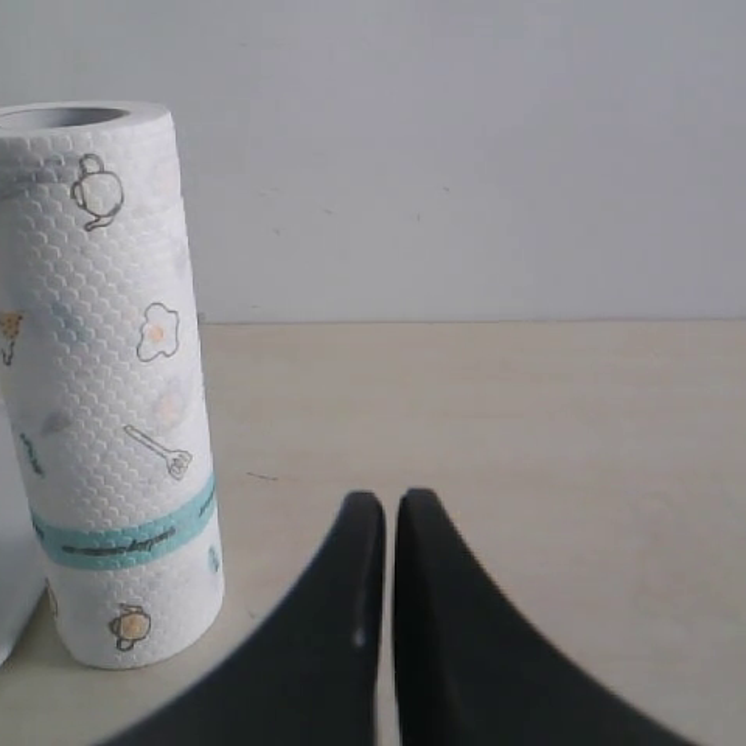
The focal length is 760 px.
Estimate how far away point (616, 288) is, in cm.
69.4
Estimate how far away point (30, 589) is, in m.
0.405
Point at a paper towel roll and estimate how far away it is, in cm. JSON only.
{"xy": [69, 187], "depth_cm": 27.2}
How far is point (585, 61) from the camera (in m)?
0.605
